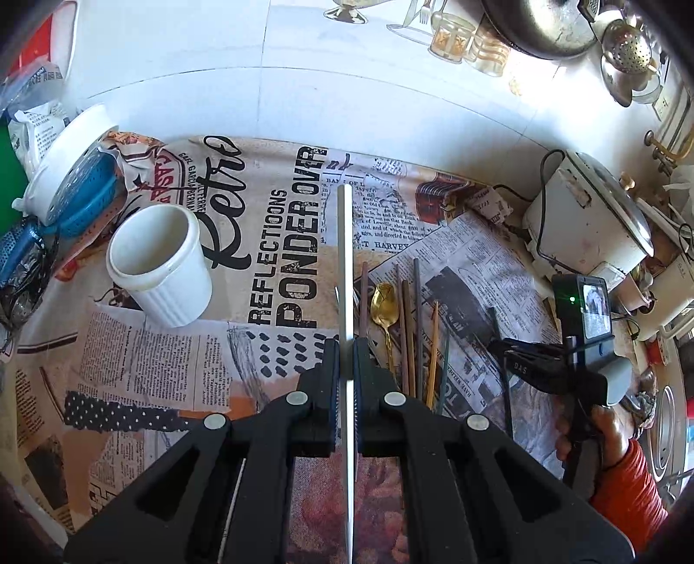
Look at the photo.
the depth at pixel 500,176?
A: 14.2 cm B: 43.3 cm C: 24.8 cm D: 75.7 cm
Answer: B
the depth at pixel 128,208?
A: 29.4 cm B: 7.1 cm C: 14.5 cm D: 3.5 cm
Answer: A
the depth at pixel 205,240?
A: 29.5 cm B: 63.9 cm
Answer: A
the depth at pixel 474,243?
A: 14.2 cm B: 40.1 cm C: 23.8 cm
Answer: B
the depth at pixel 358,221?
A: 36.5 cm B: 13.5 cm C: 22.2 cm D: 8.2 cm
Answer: A
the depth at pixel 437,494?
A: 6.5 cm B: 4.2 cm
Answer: B
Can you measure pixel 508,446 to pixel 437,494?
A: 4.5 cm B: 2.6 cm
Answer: B
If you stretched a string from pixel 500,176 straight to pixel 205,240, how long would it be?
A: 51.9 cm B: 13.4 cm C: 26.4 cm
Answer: A
